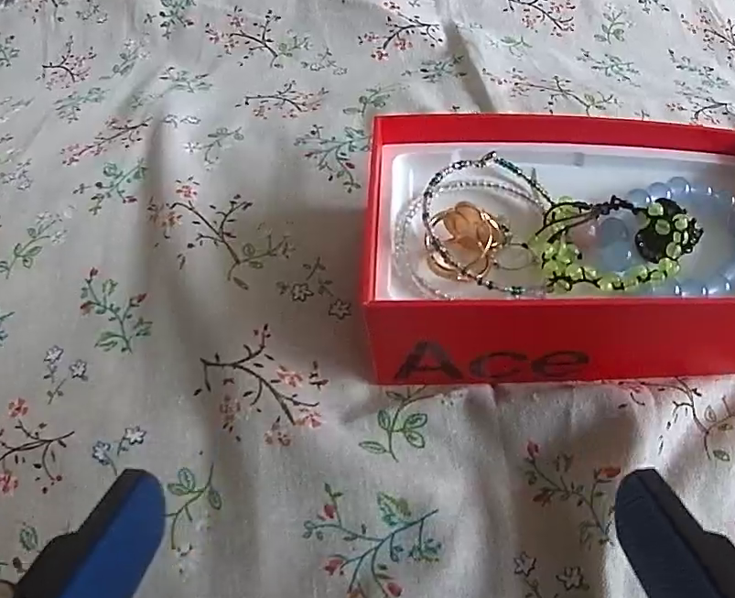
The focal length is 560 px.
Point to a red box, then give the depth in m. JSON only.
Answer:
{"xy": [593, 343], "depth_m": 0.184}

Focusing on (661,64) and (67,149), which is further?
(661,64)

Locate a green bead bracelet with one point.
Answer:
(602,274)

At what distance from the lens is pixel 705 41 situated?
365mm

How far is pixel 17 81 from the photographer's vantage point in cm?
39.0

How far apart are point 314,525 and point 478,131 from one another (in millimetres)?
165

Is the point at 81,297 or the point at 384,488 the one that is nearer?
the point at 384,488

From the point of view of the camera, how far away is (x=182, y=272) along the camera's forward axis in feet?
0.773

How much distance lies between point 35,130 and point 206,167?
0.159 m

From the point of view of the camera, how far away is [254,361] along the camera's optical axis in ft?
0.685

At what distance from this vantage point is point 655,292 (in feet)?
0.591

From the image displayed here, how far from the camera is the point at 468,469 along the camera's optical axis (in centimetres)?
19.7

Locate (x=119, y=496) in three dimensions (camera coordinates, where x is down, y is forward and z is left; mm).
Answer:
(37, 95, 48)

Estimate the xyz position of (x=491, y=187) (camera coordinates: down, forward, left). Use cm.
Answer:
(-4.6, 22.3, -5.0)

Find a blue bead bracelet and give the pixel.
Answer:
[713,279]

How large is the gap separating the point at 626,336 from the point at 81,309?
230mm

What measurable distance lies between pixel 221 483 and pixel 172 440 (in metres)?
0.026

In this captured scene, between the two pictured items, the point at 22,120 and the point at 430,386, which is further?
the point at 22,120

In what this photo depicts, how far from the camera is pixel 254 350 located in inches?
8.39

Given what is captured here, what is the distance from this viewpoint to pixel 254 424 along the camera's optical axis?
19.9 cm
